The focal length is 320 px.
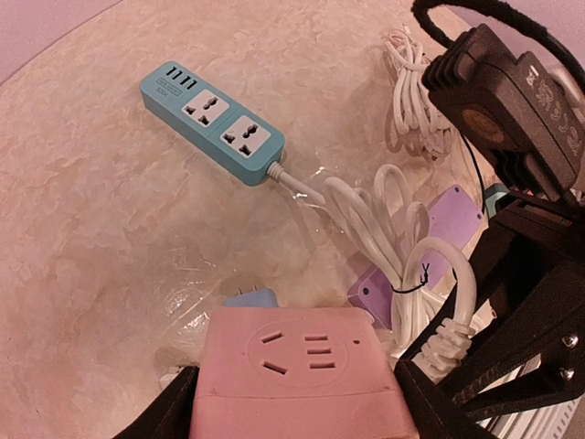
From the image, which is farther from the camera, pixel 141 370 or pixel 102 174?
pixel 102 174

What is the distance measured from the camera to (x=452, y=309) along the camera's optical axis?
4.35 inches

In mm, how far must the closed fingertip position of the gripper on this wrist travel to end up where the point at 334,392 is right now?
20

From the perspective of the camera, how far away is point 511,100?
0.066 metres

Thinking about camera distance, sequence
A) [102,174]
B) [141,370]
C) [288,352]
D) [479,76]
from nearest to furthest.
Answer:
[479,76] → [288,352] → [141,370] → [102,174]

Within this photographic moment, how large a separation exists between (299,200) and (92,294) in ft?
0.678

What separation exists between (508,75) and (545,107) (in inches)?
0.60

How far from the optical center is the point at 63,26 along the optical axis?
31.3 centimetres

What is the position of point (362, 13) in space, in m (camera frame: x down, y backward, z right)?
(-0.313, -0.413, 0.104)

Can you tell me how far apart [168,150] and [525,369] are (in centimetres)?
46.4

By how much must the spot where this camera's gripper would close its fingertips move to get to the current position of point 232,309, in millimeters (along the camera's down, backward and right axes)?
(-20, -15, -22)

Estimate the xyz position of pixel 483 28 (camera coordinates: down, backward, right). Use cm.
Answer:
(-5.5, -7.0, 5.5)

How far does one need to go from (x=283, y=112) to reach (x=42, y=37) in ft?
1.190

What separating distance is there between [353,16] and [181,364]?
0.487m

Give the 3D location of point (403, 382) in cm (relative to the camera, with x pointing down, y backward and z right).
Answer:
(5.0, -8.7, 3.4)

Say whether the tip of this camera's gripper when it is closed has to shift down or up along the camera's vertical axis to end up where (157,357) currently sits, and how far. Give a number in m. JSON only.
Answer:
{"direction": "down", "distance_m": 0.062}

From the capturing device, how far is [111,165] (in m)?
0.279

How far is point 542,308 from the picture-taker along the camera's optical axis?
0.078 m

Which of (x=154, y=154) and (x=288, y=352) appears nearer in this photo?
(x=288, y=352)

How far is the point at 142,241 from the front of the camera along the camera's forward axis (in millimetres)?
262

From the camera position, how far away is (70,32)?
1.071 feet

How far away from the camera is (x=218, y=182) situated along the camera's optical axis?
29.1cm

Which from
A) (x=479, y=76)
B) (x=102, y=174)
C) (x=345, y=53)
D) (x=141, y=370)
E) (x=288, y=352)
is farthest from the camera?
(x=345, y=53)

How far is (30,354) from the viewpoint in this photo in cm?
21.0

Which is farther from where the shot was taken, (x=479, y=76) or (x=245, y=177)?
(x=245, y=177)

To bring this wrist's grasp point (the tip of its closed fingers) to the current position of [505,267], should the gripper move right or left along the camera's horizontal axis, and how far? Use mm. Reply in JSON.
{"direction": "right", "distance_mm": 85}

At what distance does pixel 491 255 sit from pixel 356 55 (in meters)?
0.345
